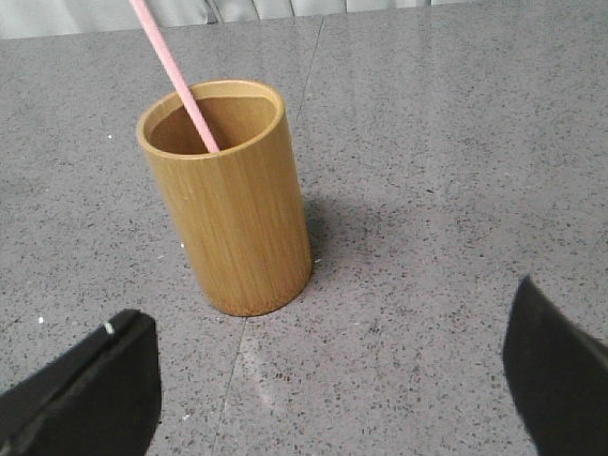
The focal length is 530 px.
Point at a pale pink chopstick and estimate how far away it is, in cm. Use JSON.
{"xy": [163, 54], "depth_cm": 30.3}
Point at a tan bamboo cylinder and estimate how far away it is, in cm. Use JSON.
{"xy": [241, 213], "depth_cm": 28.8}
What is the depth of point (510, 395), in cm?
28.6
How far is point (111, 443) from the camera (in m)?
0.095
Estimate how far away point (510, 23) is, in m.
0.614
